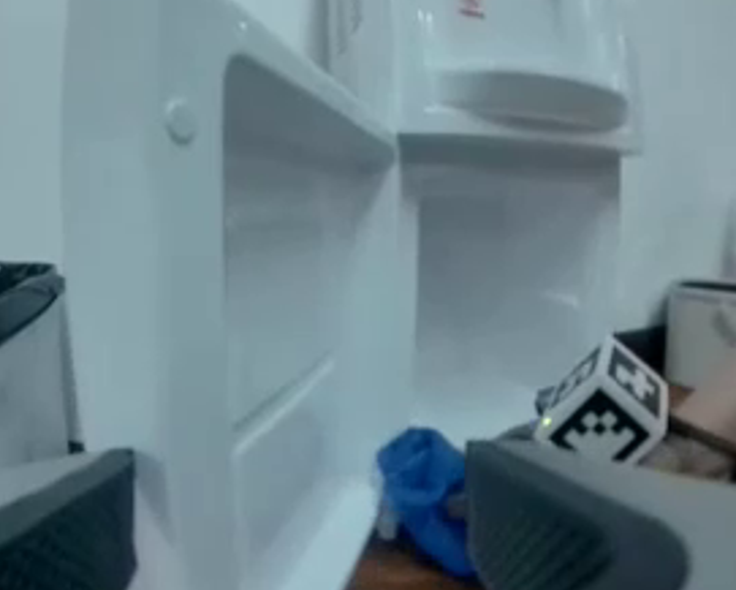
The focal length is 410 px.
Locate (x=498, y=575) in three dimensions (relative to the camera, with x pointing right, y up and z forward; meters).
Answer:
(0.030, -0.061, 0.082)

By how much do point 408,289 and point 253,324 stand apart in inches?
9.40

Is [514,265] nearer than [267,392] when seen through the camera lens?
No

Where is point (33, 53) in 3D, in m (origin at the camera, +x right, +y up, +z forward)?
(-0.318, 0.236, 0.273)

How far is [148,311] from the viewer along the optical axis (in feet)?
0.248

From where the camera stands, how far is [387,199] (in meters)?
0.332

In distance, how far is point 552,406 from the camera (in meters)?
0.299

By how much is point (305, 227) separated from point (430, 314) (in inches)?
15.37

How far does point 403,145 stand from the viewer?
1.119 feet

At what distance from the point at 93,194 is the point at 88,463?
0.055 meters

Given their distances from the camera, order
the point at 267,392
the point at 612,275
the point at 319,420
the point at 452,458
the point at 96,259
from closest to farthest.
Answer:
the point at 96,259 → the point at 267,392 → the point at 319,420 → the point at 452,458 → the point at 612,275

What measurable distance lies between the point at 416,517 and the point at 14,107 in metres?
0.538

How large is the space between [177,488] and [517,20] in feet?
1.545

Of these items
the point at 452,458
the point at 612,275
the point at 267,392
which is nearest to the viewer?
the point at 267,392

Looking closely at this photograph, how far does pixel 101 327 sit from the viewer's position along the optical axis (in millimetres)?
77

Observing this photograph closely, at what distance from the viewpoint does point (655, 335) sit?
81.1 cm

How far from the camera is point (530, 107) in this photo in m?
0.341

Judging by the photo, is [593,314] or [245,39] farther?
[593,314]

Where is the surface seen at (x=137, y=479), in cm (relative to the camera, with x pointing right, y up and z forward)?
(-5.1, -4.5, 8.2)

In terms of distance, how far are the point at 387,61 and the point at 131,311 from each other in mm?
326

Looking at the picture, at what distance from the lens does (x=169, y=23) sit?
0.222 feet

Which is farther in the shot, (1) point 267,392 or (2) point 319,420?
(2) point 319,420

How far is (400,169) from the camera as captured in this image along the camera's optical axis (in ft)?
1.148
